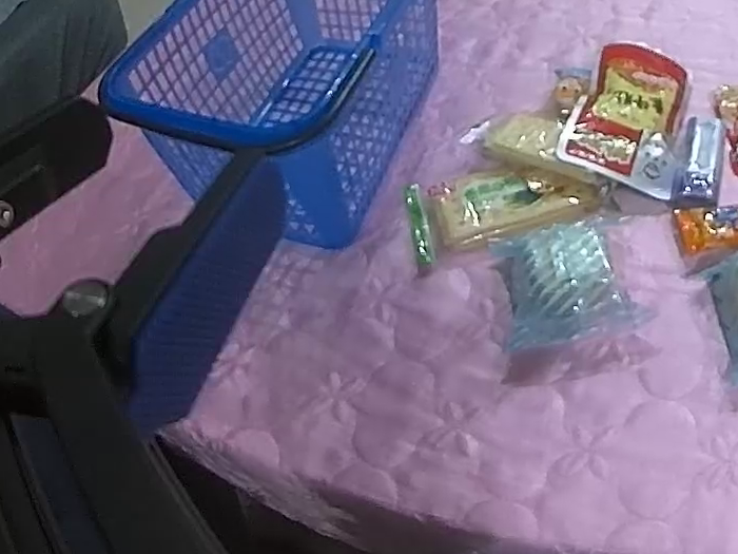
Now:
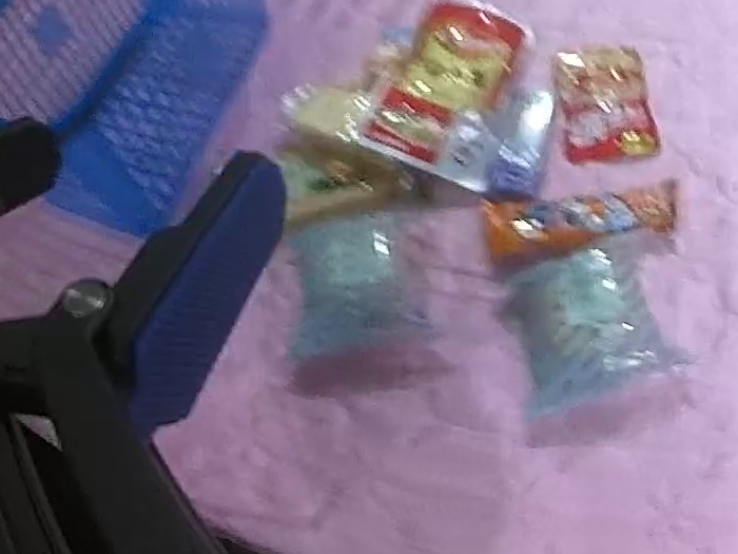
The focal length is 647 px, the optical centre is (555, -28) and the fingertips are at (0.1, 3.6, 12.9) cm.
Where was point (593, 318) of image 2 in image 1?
out of view
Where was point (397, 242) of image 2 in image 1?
[605, 242]
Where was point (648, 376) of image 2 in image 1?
out of view
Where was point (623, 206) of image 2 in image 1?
out of view
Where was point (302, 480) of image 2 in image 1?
[520, 464]
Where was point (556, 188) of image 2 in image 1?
[729, 198]
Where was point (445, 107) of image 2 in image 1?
[634, 128]
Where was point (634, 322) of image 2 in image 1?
out of view
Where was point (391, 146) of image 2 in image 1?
[591, 161]
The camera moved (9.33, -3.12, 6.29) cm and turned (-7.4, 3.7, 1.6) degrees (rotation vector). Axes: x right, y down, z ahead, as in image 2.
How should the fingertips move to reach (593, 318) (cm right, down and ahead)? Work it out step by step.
In image 1: out of view, so can't triangulate
Depth ≈ 26.7 cm
Right of the camera ≈ 1.7 cm
Down from the camera ≈ 15.9 cm
From the fingertips = (right, down, depth) - fingertips = (1.7, 15.9, 26.7) - (0.1, 3.6, 12.9) = (1.6, 12.3, 13.8) cm
Between the fingers? no
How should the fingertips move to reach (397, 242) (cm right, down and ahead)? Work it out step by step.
In image 1: (605, 242)
Lens distortion: too large to triangulate
Depth ≈ 31.6 cm
Right of the camera ≈ -8.4 cm
Down from the camera ≈ 14.3 cm
From the fingertips = (right, down, depth) - fingertips = (-8.4, 14.3, 31.6) - (0.1, 3.6, 12.9) = (-8.5, 10.7, 18.7) cm
Between the fingers? no
